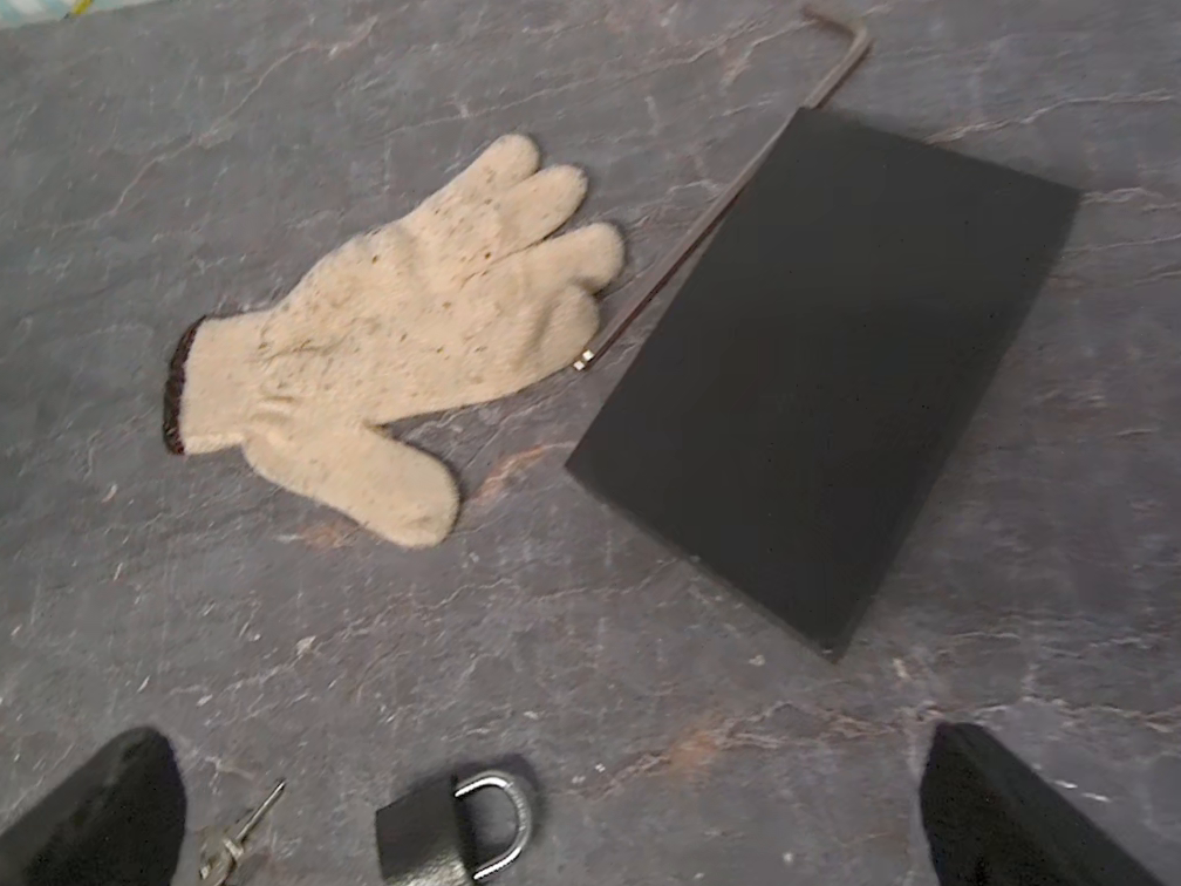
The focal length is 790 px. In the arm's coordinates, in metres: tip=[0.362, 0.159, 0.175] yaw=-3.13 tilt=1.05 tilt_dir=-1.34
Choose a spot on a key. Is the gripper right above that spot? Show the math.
Key: at (238, 838)
Where the gripper would land: (741, 815)
Gap right in the picture ≈ -0.176 m
Gap up in the picture ≈ -0.004 m
Picture right, in the arm's axes = (cos(yaw), sin(yaw)) = (cos(-3.13), sin(-3.13)) = (-1.000, -0.012)
Picture up, in the arm's axes = (-sin(yaw), cos(yaw)) = (0.012, -1.000)
Move = gap right · picture right + gap up · picture up = -0.176 · (-1.000, -0.012) + (-0.004) · (0.012, -1.000) = (0.176, 0.006) m
New position = tip + move = (0.362, 0.159) + (0.176, 0.006) = (0.538, 0.165) m
Distance to move = √(0.176² + 0.006²) = 0.176 m
Lined up (within 0.02 m)? 0.176 ≥ 0.02, so no
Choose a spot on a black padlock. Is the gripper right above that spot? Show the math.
Black padlock: at (443, 850)
Where the gripper would land: (741, 815)
Gap right in the picture ≈ -0.090 m
Gap up in the picture ≈ -0.008 m
Picture right, in the arm's axes = (cos(yaw), sin(yaw)) = (cos(-3.13), sin(-3.13)) = (-1.000, -0.012)
Picture up, in the arm's axes = (-sin(yaw), cos(yaw)) = (0.012, -1.000)
Move = gap right · picture right + gap up · picture up = -0.090 · (-1.000, -0.012) + (-0.008) · (0.012, -1.000) = (0.090, 0.009) m
New position = tip + move = (0.362, 0.159) + (0.090, 0.009) = (0.452, 0.168) m
Distance to move = √(0.090² + 0.009²) = 0.090 m
Lined up (within 0.02 m)? 0.090 ≥ 0.02, so no
